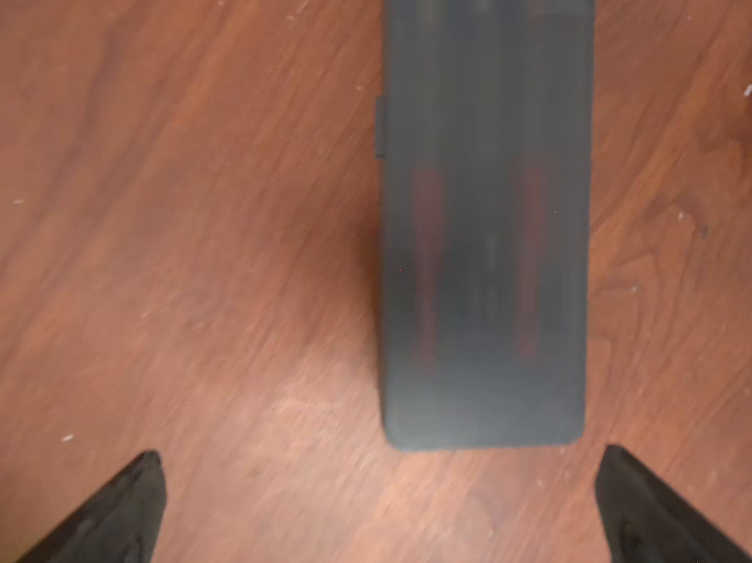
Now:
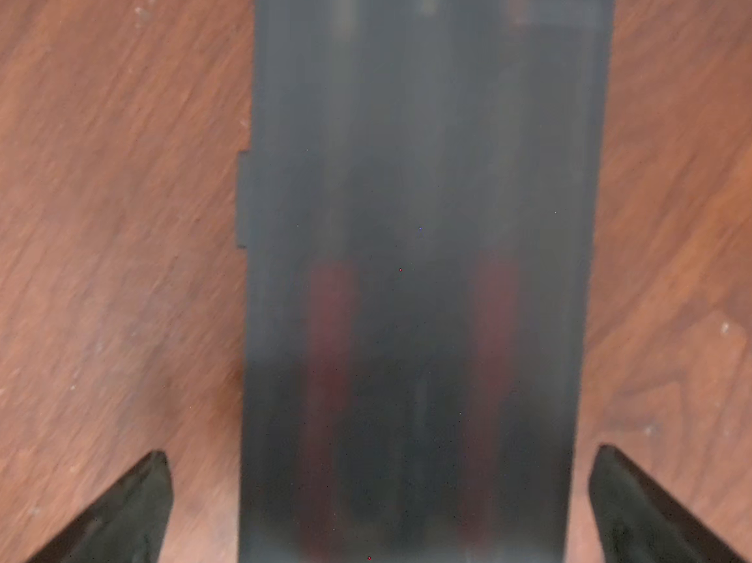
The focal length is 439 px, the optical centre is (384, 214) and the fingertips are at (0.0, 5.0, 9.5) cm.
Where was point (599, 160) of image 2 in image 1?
[591, 103]
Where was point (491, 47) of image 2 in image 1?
[518, 32]
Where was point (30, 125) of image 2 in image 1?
[221, 94]
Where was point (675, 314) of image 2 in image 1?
[646, 208]
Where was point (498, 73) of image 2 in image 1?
[523, 47]
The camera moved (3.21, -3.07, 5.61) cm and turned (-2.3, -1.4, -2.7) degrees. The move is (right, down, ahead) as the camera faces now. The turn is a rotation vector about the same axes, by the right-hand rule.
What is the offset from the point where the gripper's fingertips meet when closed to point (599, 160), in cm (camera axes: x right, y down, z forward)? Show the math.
Same point in image 1: (591, 103)
Lens distortion: small, but non-square pixels can throw off triangulation
Estimated depth ≈ 11.1 cm
Right of the camera = (x - centre x) × depth / focal length = (599 - 384) × 11.1 / 439 = 5.4 cm
Down from the camera = (y - centre y) × depth / focal length = (160 - 214) × 11.1 / 439 = -1.4 cm
From the fingertips = (right, down, depth) - fingertips = (5.4, -1.4, 11.1) - (0.0, 5.0, 9.5) = (5.4, -6.4, 1.6) cm
Between the fingers? no
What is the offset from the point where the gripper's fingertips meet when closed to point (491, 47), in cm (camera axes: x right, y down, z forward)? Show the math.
Same point in image 1: (518, 32)
Lens distortion: small
Without the rotation = (518, 32) rotated by (2.3, 1.4, 2.7) degrees = (541, 16)
Parallax in x = 541 - 491 = 50 px
Pixels from centre = 541 - 384 = 157 px
Depth = (focal length × move right - pixels from centre × move ahead) / parallax = (439 × 3.21 - 157 × 5.61) / 50 = (1409.19 - 880.77) / 50 = 528.42 / 50 = 10.6 cm
Right of the camera ≈ 2.6 cm
Down from the camera ≈ -3.8 cm
From the fingertips = (right, down, depth) - fingertips = (2.6, -3.8, 10.6) - (0.0, 5.0, 9.5) = (2.6, -8.8, 1.1) cm
Between the fingers? no
